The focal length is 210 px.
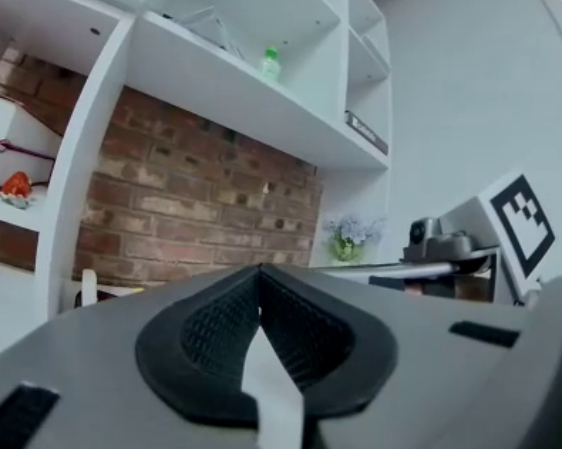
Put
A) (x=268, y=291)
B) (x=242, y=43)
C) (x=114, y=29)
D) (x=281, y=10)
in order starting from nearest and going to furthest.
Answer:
(x=268, y=291) → (x=114, y=29) → (x=281, y=10) → (x=242, y=43)

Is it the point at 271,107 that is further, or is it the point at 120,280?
the point at 120,280

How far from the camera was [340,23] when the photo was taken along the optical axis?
392 mm

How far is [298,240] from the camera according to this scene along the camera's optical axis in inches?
33.01

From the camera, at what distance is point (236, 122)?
453 mm

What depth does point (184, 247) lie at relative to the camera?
549mm

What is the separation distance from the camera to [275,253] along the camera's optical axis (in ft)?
2.529

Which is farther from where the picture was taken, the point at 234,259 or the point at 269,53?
the point at 234,259

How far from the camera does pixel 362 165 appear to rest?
0.631 m

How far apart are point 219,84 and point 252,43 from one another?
346 mm

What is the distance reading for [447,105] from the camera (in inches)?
28.97

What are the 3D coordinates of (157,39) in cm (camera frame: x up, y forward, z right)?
(23.0, 17.8, -15.9)

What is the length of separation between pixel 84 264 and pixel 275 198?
1.886ft

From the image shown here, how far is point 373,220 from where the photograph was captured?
0.615m

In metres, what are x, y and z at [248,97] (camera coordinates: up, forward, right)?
(0.217, 0.320, -0.054)

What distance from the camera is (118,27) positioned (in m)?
0.126

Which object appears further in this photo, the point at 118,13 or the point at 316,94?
the point at 316,94

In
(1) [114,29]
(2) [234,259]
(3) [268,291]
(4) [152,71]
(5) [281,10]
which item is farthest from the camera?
(2) [234,259]

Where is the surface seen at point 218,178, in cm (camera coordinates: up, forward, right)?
(12.5, 57.2, -17.5)

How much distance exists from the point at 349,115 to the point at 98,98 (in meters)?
0.459

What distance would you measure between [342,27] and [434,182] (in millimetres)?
713

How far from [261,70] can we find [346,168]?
43.3 centimetres

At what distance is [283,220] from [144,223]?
1.487ft
